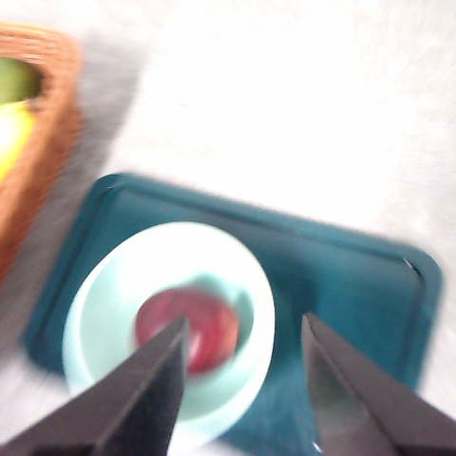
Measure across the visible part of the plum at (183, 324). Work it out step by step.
Physical size ~ 6.0 cm
Endpoints: (144, 302), (233, 352)
Size in the image = sqrt((233 - 144)**2 + (352 - 302)**2) = 102 px
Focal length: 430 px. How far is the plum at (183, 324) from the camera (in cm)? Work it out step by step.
Distance = focal length * physical size / size in the image = 430 * 6.0 / 102 = 25.3 cm
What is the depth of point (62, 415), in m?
0.075
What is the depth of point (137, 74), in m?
0.377
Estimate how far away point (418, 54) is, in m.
0.332
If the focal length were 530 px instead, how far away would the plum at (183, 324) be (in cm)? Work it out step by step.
Distance = focal length * physical size / size in the image = 530 * 6.0 / 102 = 31.2 cm
